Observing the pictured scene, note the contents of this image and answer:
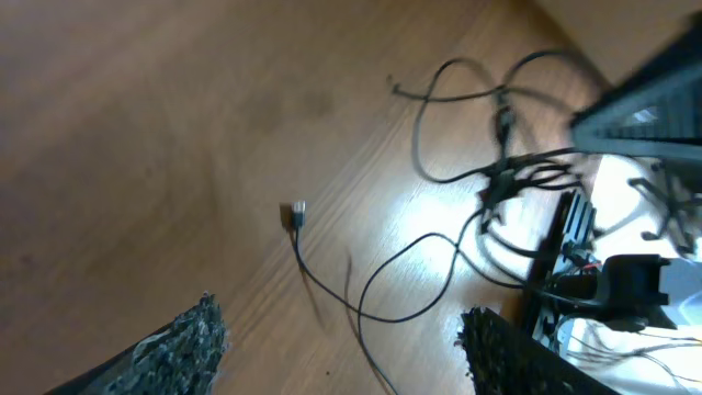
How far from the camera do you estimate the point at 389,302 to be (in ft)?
1.466

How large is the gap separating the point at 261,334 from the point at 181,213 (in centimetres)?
15.3

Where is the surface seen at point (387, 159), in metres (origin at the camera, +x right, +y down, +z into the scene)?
(0.049, -0.053, 0.497)

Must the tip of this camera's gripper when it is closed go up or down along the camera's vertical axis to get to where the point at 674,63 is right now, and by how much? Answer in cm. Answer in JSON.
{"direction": "up", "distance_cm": 9.8}

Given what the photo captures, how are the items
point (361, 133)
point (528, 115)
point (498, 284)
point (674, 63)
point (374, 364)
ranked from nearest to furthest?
point (674, 63) < point (374, 364) < point (361, 133) < point (498, 284) < point (528, 115)

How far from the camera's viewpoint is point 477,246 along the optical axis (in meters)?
0.526

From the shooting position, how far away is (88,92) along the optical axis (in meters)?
0.364

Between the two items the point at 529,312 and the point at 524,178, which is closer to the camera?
the point at 529,312

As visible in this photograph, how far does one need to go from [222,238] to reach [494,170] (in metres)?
0.427

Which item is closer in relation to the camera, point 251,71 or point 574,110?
point 251,71

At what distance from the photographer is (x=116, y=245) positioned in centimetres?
34.2

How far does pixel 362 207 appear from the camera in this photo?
1.519 feet

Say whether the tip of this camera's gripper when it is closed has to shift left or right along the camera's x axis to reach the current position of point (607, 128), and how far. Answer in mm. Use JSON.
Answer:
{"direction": "right", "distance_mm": 141}

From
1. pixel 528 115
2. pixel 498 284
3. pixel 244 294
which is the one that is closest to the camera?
pixel 244 294

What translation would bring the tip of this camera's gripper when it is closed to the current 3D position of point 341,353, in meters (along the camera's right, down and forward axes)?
(-0.011, 0.145, 0.311)

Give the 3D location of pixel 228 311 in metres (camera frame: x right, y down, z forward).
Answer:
(-0.128, 0.117, 0.369)

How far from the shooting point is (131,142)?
1.211 feet

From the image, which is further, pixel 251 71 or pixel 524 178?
pixel 524 178

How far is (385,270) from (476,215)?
7.13 inches

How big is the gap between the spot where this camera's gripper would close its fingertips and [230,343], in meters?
0.316

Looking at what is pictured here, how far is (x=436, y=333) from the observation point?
1.521ft

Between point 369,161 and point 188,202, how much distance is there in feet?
0.756

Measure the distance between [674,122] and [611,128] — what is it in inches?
1.00

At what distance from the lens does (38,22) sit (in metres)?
0.361

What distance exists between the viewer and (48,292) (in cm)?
31.3

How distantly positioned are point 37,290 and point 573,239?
688mm

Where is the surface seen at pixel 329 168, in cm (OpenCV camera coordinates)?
(-2.9, -3.8, 45.7)
